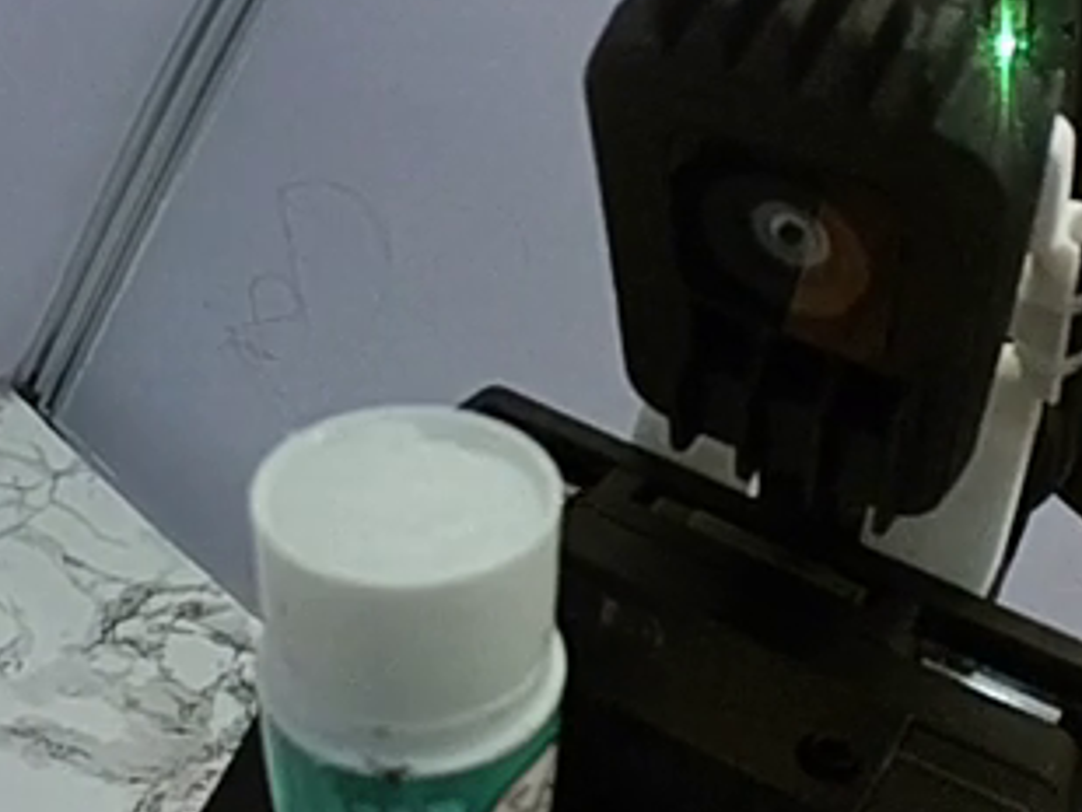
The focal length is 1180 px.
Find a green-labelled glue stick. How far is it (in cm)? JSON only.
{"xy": [404, 519], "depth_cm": 6.3}
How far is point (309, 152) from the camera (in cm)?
79.0
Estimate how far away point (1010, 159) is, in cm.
7.5
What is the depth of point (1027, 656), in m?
0.12
